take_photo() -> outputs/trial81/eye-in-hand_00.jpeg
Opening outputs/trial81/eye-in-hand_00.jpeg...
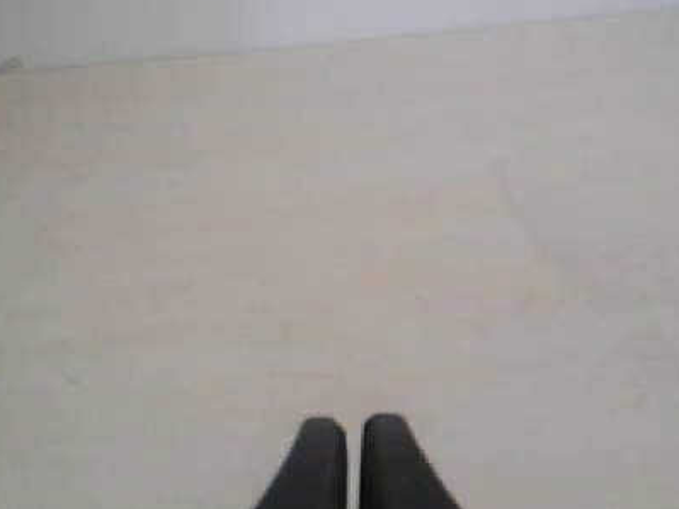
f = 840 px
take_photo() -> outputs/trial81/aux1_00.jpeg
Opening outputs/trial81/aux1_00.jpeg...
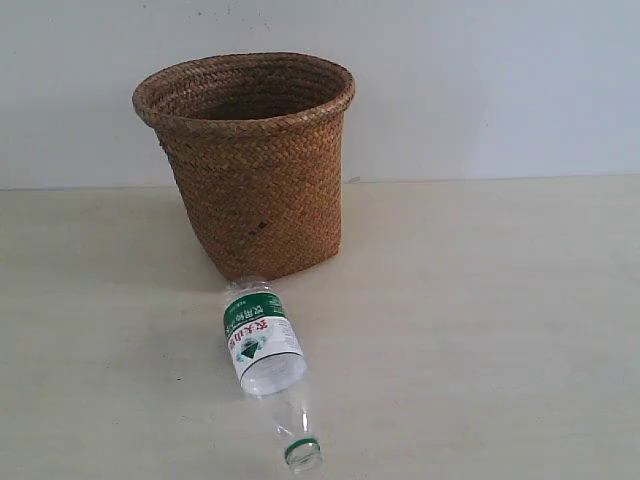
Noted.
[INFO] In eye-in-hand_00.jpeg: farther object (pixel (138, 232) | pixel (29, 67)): pixel (29, 67)
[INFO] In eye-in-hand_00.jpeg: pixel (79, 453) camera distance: 13.9 in
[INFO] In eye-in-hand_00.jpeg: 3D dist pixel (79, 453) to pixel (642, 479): 8.9 in
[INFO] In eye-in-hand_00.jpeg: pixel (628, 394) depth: 14.1 in
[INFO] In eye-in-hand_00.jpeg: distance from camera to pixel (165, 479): 13.4 in
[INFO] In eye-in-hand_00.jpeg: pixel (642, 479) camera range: 12.6 in
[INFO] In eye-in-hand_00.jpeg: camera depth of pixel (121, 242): 19.0 in
